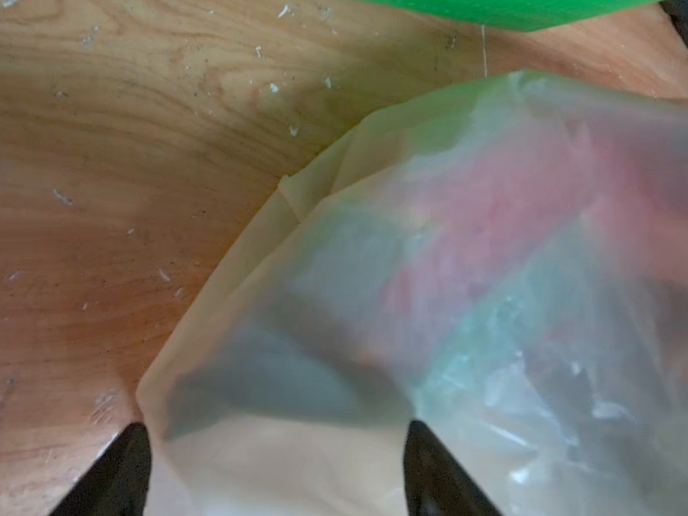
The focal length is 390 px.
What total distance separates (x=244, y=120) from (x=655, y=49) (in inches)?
14.56

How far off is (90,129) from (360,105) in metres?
0.113

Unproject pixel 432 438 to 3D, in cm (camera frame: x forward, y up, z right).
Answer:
(9.4, -3.6, 1.8)

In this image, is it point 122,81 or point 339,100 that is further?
point 339,100

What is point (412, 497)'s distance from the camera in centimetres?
9.7

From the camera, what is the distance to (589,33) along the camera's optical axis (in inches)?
11.49

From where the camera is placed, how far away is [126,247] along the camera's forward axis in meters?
0.119

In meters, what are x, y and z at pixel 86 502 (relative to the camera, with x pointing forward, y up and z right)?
(0.065, -0.040, -0.045)

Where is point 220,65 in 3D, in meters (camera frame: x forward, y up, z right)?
(0.137, 0.069, -0.047)

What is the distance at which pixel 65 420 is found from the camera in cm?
11.1

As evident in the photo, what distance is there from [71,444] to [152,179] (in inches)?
3.24

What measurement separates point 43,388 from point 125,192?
6.1 cm

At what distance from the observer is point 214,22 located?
135 mm

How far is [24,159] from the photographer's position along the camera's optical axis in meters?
0.101

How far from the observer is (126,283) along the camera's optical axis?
0.120m

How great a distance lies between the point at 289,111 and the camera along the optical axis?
0.155 m

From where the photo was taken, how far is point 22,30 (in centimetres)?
9.9

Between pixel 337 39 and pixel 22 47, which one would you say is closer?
pixel 22 47

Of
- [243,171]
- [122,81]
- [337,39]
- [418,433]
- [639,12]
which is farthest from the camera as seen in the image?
[639,12]

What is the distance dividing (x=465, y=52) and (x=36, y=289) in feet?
0.737

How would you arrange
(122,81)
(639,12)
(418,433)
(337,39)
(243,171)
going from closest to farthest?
(418,433), (122,81), (243,171), (337,39), (639,12)

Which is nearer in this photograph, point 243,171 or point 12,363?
point 12,363

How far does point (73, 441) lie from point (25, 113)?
0.096 metres
